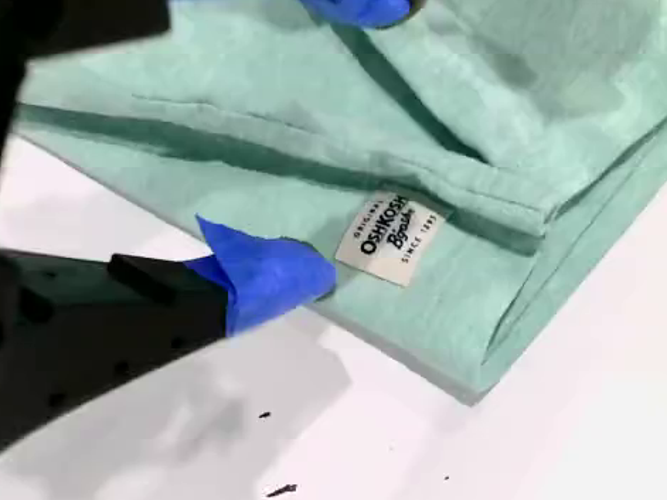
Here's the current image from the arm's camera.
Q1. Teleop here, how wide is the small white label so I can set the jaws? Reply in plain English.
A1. I'd estimate 1.9 centimeters.

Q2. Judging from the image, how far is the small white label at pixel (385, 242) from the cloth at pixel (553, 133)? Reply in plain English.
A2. I get 4.9 centimeters.

